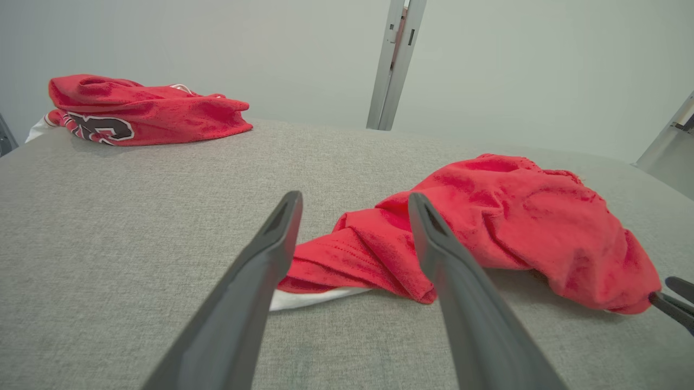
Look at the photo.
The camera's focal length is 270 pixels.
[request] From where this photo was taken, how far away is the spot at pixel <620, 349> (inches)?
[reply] about 7.1 inches
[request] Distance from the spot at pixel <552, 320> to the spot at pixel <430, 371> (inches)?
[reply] about 4.3 inches
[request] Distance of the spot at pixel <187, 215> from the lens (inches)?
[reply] about 8.6 inches
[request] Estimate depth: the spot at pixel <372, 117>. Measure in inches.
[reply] about 28.9 inches
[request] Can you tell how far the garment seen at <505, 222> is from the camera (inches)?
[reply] about 7.2 inches
